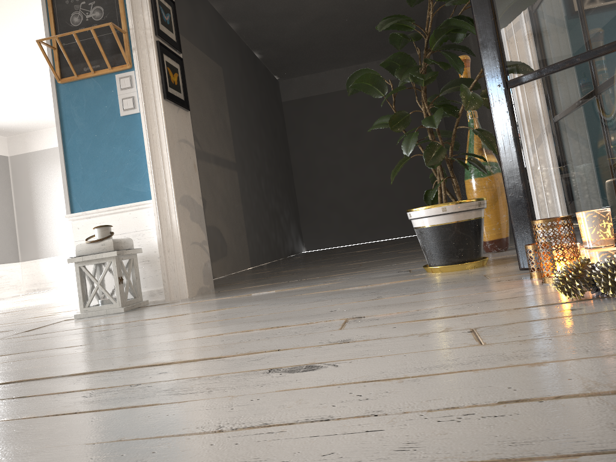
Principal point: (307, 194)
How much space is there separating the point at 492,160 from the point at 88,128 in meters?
2.38

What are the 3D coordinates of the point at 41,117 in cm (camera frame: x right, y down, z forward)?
(-464, -134, 927)

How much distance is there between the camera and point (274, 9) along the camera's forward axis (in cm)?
639

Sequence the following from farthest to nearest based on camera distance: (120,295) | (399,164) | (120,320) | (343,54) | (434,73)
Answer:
(343,54)
(120,295)
(399,164)
(120,320)
(434,73)

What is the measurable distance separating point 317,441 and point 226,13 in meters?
6.25

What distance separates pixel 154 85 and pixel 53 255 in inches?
312

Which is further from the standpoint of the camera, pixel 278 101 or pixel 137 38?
pixel 278 101

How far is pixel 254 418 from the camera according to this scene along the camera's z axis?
2.46 feet

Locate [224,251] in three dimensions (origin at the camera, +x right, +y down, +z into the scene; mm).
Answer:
(-795, 545, 5081)

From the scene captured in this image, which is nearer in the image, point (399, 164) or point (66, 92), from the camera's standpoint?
point (399, 164)

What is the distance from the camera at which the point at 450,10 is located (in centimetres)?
609

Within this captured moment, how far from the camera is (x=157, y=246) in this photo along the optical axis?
3.12m

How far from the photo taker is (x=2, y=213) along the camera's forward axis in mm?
9722

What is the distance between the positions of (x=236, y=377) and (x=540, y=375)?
54 centimetres

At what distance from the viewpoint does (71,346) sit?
70.8 inches

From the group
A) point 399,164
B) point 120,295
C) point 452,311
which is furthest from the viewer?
point 120,295

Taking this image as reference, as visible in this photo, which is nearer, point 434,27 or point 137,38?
point 137,38

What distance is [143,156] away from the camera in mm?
3163

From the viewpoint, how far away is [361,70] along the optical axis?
9.00 ft

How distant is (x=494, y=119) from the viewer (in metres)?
1.91

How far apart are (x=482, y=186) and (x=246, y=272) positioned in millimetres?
2677

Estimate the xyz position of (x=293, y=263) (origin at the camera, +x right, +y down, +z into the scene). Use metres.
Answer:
(-0.14, 0.70, 5.45)

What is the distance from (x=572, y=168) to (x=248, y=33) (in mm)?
5915
